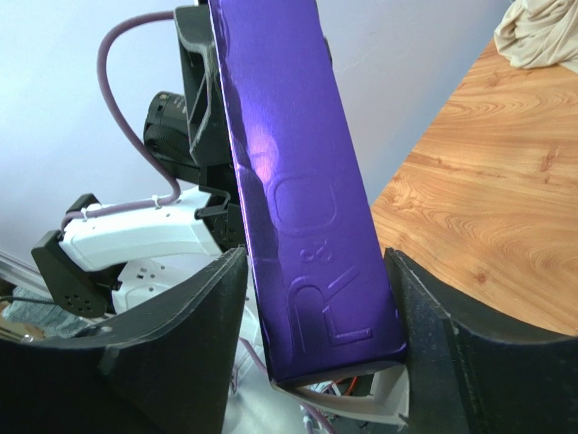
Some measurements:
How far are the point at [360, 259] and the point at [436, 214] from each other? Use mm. Best guess: 515mm.
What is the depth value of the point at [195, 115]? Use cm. Depth: 21.9cm.
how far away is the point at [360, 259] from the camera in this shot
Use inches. Around 4.4in.
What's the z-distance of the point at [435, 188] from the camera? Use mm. About 625mm from the camera.
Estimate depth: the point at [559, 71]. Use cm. It's 52.8cm away.
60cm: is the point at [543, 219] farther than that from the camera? no
